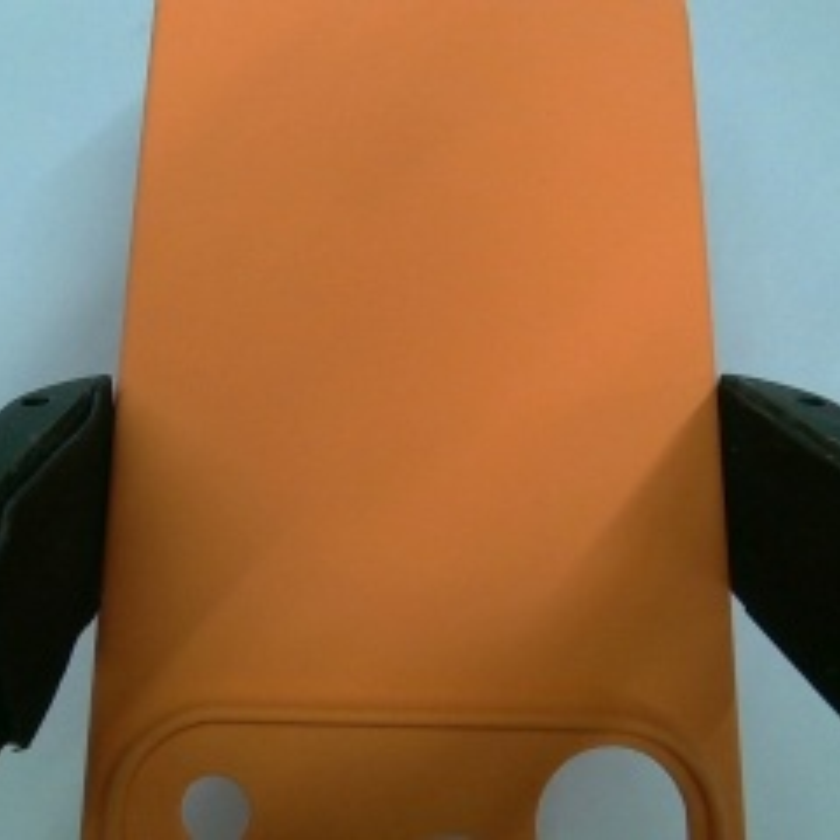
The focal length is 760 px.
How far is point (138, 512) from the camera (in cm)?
8.6
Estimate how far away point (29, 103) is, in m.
0.153
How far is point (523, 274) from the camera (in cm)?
9.1
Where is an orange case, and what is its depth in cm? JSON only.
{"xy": [418, 603], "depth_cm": 8.4}
